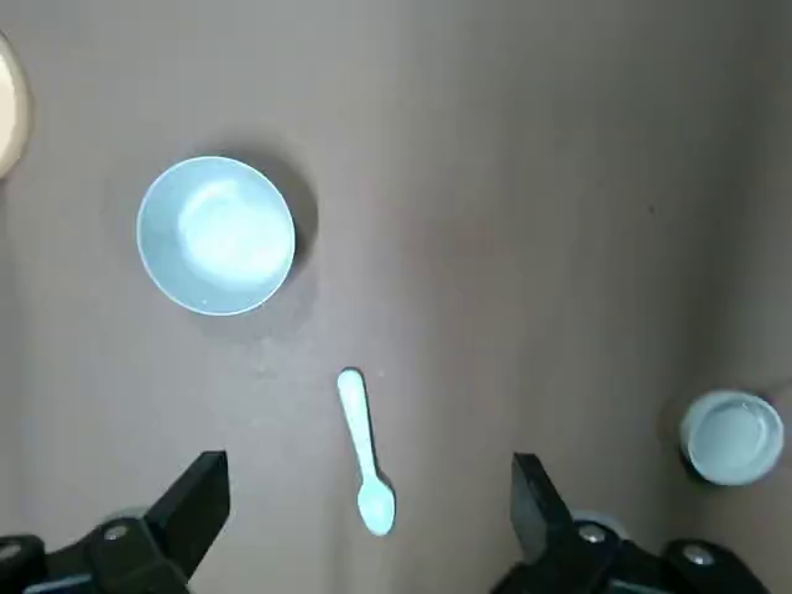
Could you tell me how far to the left or right the spoon at (363,452) is from the fingers, in cm?
Answer: 2.8 centimeters to the left
Compute the distance along the gripper's forward axis from the finger tips to the spoon at (363,452). Use cm.
Answer: 26.5 centimeters
